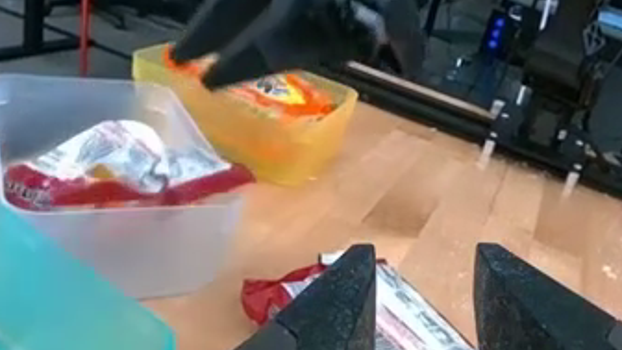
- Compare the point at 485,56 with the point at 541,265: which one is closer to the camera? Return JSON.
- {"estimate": "point at 541,265"}
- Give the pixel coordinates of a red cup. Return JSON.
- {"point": null}
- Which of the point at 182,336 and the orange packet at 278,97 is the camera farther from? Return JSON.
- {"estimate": "orange packet at 278,97"}
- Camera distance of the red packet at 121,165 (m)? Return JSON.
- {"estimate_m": 0.358}
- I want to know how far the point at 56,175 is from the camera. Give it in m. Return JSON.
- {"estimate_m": 0.338}
